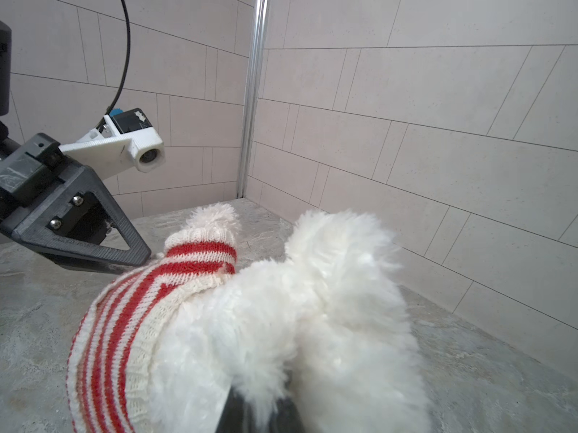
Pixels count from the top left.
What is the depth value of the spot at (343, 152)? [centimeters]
70.4cm
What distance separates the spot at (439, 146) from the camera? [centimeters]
57.6cm
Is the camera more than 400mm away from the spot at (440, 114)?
Yes
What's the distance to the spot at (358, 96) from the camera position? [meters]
0.658m
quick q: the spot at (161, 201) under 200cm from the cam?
Yes
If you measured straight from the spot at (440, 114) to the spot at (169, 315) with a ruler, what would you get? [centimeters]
63.1cm
